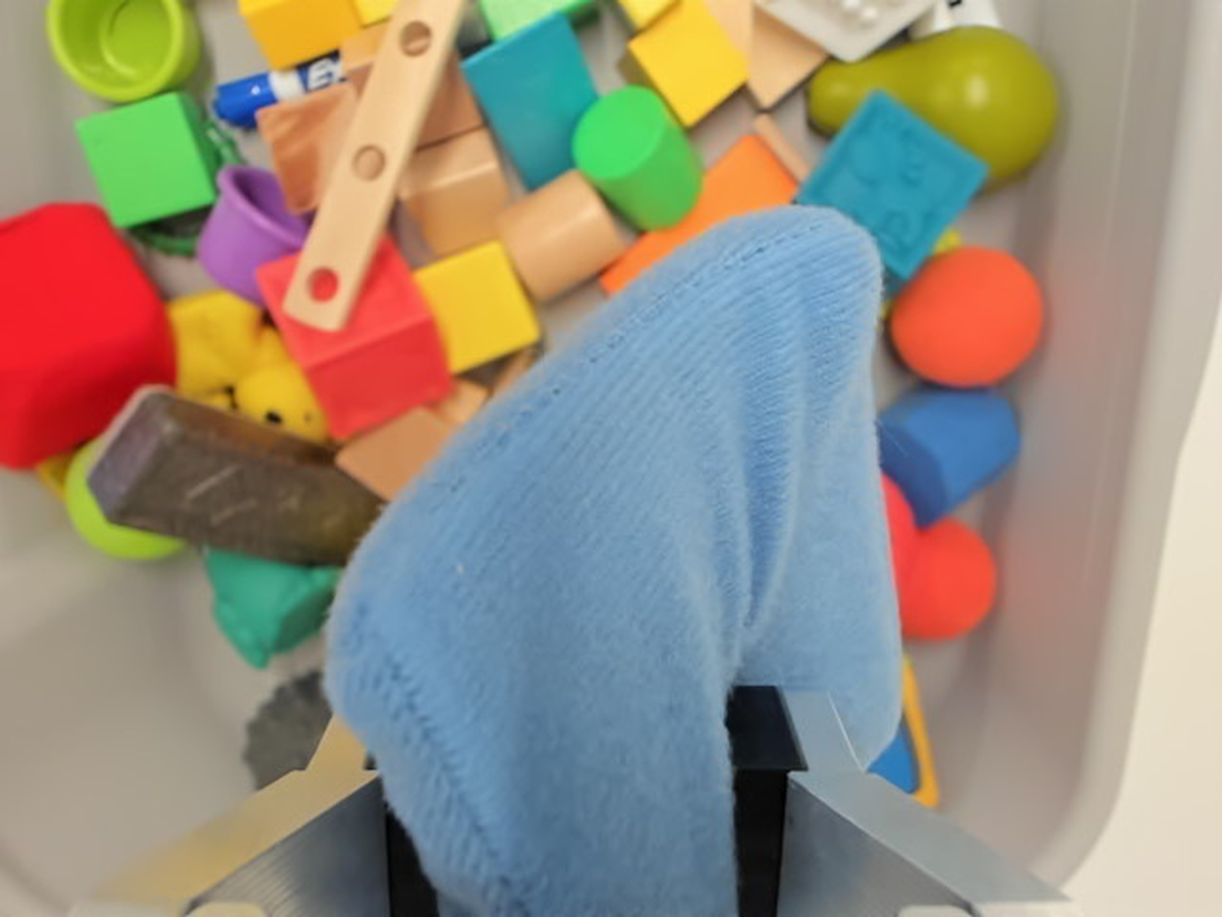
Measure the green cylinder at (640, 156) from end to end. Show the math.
Physical span ≈ 5.8 cm
Endpoints: (593, 105), (689, 209)
Span in the image = √((689 − 593)² + (209 − 105)²) = 142 px
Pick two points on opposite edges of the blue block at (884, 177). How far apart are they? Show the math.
Physical span ≈ 5.5 cm
Endpoints: (833, 139), (948, 225)
Span in the image = √((948 − 833)² + (225 − 139)²) = 144 px
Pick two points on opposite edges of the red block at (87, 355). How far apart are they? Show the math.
Physical span ≈ 9.8 cm
Endpoints: (87, 205), (87, 438)
Span in the image = 438 − 205 = 233 px
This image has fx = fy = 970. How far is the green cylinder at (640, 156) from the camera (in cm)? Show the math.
Distance from the camera = focal length × physical span / span in the image = 970 × 5.8 / 142 = 39.6 cm
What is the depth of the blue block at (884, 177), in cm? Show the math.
Distance from the camera = focal length × physical span / span in the image = 970 × 5.5 / 144 = 37.0 cm
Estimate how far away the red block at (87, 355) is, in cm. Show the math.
Distance from the camera = focal length × physical span / span in the image = 970 × 9.8 / 233 = 40.8 cm
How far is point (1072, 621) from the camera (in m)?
0.410
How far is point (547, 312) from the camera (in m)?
0.450
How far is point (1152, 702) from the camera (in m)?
0.504
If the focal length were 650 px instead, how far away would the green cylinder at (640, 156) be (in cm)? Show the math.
Distance from the camera = focal length × physical span / span in the image = 650 × 5.8 / 142 = 26.5 cm
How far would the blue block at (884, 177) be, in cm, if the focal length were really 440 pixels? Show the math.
Distance from the camera = focal length × physical span / span in the image = 440 × 5.5 / 144 = 16.8 cm
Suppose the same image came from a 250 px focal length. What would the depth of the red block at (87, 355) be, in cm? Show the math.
Distance from the camera = focal length × physical span / span in the image = 250 × 9.8 / 233 = 10.5 cm
